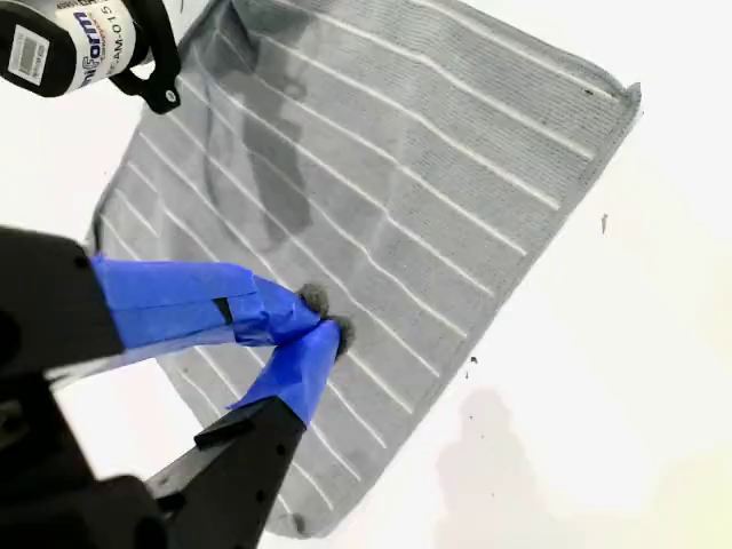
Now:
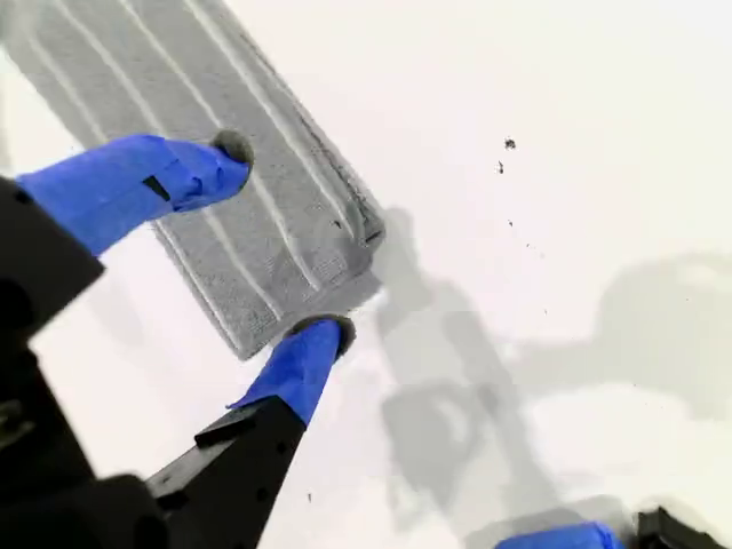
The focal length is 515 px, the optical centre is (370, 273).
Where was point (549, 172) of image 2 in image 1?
[513, 427]
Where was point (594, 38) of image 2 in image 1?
[549, 340]
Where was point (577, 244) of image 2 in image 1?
[530, 490]
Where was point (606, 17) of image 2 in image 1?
[559, 329]
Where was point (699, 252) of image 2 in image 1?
[623, 519]
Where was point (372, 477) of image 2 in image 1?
out of view
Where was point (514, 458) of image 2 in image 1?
out of view
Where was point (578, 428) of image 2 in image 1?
out of view
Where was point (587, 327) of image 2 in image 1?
out of view
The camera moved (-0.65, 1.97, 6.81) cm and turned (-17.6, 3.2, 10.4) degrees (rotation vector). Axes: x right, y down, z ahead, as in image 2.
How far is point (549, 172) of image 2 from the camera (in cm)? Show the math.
In image 1: (513, 427)
Lens distortion: small
With the camera's turn undone = (513, 427) rotated by (17.6, -3.2, -10.4) degrees = (488, 240)
Disparity in y = 240 - 172 = 68 px
Pixels from centre = 240 - 273 = -33 px
Depth = (focal length · move down - pixels from centre · move ahead) / disparity = (515 · 1.97 - (-33) · 6.81) / 68 = (1014.55 - (-224.73)) / 68 = 1239.28 / 68 = 18.2 cm
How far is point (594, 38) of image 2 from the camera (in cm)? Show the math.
In image 1: (549, 340)
Lens distortion: small
With the camera's turn undone = (549, 340) rotated by (17.6, -3.2, -10.4) degrees = (515, 150)
Disparity in y = 150 - 38 = 112 px
Pixels from centre = 150 - 273 = -123 px
Depth = (focal length · move down - pixels from centre · move ahead) / disparity = (515 · 1.97 - (-123) · 6.81) / 112 = (1014.55 - (-837.63)) / 112 = 1852.18 / 112 = 16.5 cm
